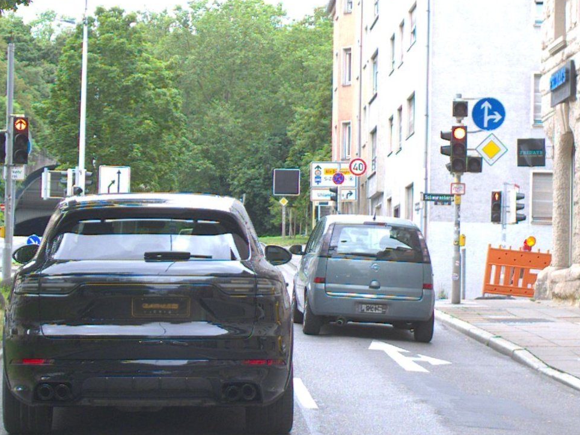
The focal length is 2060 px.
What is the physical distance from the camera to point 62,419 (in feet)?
45.1

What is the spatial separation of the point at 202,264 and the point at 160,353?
2.06ft

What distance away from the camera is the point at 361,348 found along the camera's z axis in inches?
949

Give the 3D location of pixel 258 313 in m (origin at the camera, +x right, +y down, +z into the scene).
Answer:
(-0.21, 0.61, 13.23)

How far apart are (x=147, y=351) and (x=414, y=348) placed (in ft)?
38.8

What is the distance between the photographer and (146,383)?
1302 cm

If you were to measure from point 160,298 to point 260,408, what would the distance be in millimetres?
972

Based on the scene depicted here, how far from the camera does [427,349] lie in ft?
81.6

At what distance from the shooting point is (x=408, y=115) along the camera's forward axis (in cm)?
6916

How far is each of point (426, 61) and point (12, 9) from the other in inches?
1438

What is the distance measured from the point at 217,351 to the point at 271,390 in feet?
1.88

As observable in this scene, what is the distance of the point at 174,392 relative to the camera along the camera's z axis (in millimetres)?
13116

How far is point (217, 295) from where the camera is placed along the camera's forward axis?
13.0 meters

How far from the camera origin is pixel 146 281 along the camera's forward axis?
1315cm

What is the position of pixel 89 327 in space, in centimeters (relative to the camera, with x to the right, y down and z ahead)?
(-127, 69, 1304)

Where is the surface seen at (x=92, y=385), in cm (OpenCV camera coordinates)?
(-126, 106, 1308)

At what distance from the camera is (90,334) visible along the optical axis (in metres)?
13.0
